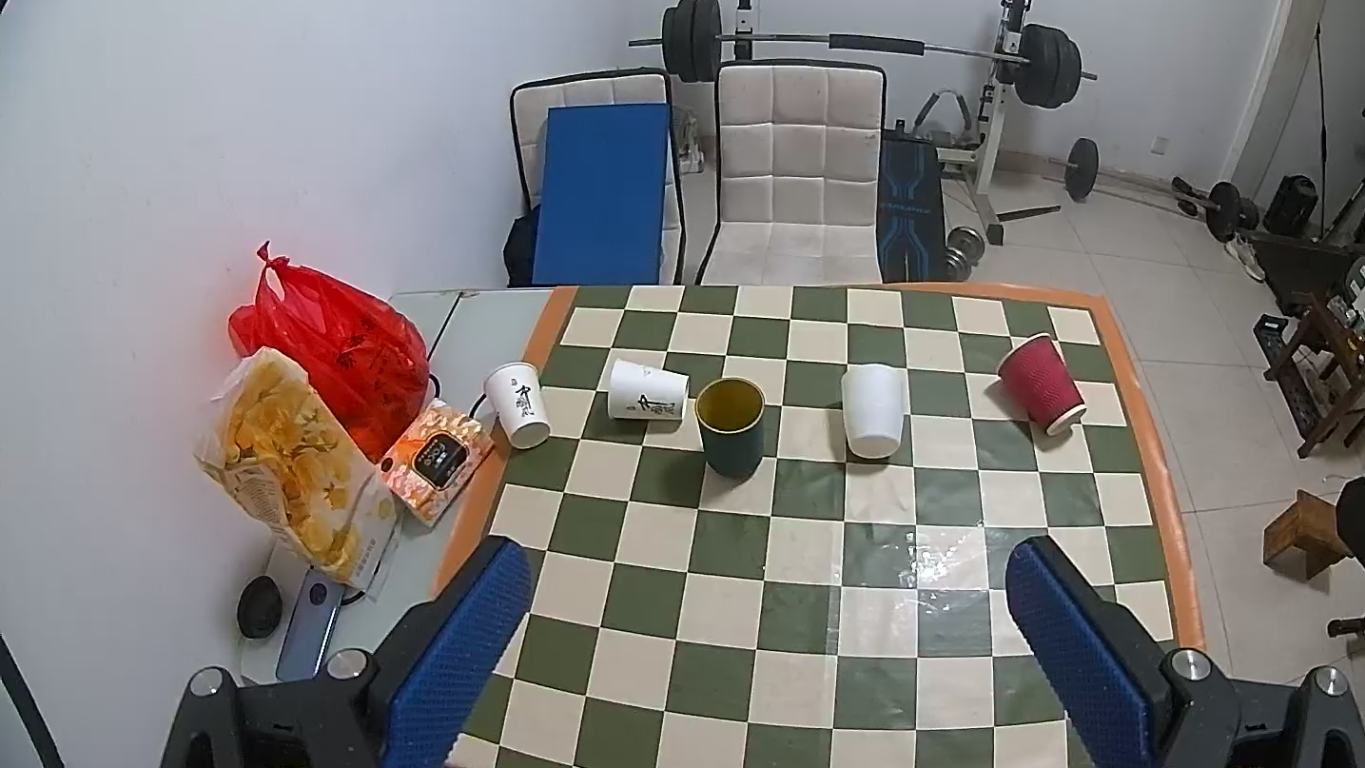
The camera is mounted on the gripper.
1. Would the left-right distance between the printed white cup at column 647, row 389 and the small packet at column 436, row 459 start shrinking if the printed white cup at column 647, row 389 rolled toward the right of the picture?
No.
2. To drag the red bag at column 333, row 347 away from the centre of the photo, which way should it be pulled, left or right?
Left.
3. Is pulling the small packet at column 436, row 459 to the left in the photo a way to move it away from the plain white cup at column 871, row 409?
Yes.
4. Is the x-value of the red ribbed cup at column 1039, row 384 larger than that of the printed white cup at column 647, row 389 in the image?
Yes.
5. Pushing the phone away from the dark green cup at column 730, row 425: right or left, camera view?
Left.
6. Once the picture is given a quarter turn to the left, is the phone positioned lower or higher than the plain white cup at column 871, row 409?
Lower.
